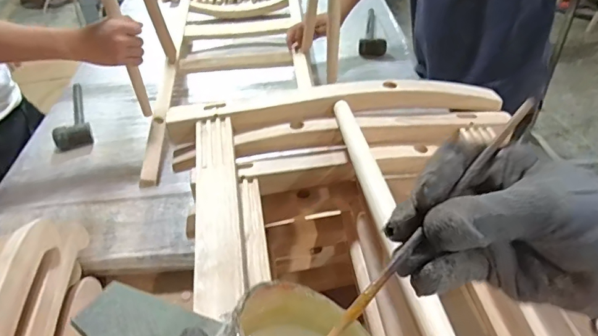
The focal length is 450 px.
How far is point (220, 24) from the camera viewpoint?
1.593m

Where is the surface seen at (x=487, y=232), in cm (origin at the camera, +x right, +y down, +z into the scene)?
(8.6, 3.0, 20.7)

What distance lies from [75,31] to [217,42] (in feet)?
2.454

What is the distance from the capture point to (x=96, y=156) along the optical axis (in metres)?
1.031

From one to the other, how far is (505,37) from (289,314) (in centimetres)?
98.9

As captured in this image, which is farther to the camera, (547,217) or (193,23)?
(193,23)

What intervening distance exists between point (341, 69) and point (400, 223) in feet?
3.909

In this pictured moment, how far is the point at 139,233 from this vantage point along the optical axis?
838 millimetres

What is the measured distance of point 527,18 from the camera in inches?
39.73

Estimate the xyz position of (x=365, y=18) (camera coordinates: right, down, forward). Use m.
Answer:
(0.243, -0.548, 1.657)

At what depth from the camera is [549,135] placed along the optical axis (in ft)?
7.941

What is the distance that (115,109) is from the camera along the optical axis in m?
1.200

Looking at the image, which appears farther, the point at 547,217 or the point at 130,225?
the point at 130,225

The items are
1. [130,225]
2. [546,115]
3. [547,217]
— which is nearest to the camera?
[547,217]

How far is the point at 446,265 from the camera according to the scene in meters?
0.214

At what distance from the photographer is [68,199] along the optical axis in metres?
0.922

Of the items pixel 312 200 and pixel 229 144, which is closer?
pixel 229 144

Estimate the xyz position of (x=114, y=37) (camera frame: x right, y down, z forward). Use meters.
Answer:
(-0.350, -0.248, 0.860)

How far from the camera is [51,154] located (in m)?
1.062

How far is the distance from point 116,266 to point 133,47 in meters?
0.421

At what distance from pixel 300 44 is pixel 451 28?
376 millimetres

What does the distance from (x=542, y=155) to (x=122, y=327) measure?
229.7 cm

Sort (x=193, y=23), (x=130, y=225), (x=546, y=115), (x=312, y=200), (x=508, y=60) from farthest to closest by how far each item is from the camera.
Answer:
(x=546, y=115) > (x=193, y=23) > (x=508, y=60) > (x=130, y=225) > (x=312, y=200)
